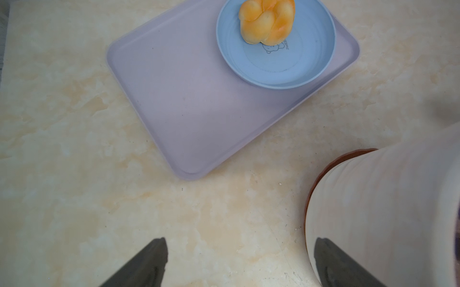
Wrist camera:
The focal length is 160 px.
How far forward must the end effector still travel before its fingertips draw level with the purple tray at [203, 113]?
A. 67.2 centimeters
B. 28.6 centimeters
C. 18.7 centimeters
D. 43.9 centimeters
C
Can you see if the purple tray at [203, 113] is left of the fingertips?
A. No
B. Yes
B
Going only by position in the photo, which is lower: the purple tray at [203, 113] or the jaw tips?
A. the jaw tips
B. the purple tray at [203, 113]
A
